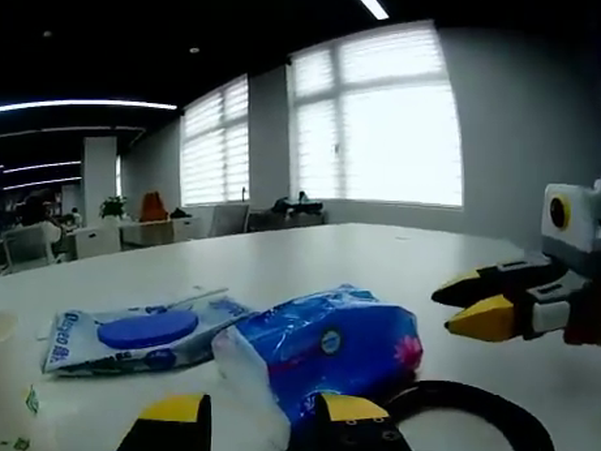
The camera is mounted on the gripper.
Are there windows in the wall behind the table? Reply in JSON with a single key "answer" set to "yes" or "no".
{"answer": "yes"}

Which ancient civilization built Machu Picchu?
Machu Picchu was built by the Inca in the fifteenth century.

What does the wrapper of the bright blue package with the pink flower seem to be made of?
It seems to be made of thin, shiny plastic.

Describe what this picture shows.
A white table in an office holds two soft packages, with yellow-tipped gripper fingers in the foreground and another gripper at the right.

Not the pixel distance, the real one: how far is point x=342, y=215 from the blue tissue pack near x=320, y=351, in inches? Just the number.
94.5

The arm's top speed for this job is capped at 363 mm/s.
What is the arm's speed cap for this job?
363 mm/s

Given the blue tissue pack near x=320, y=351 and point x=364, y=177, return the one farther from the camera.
point x=364, y=177

